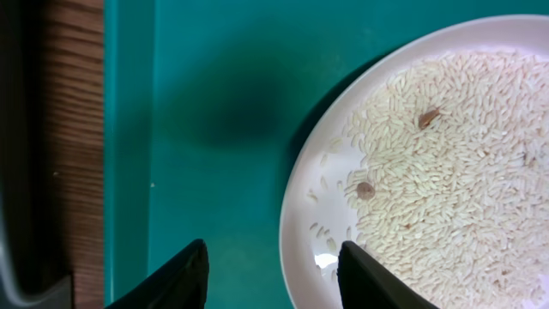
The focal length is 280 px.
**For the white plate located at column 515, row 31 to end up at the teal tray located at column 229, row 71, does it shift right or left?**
Left.

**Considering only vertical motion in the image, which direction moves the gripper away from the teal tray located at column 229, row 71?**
Down.

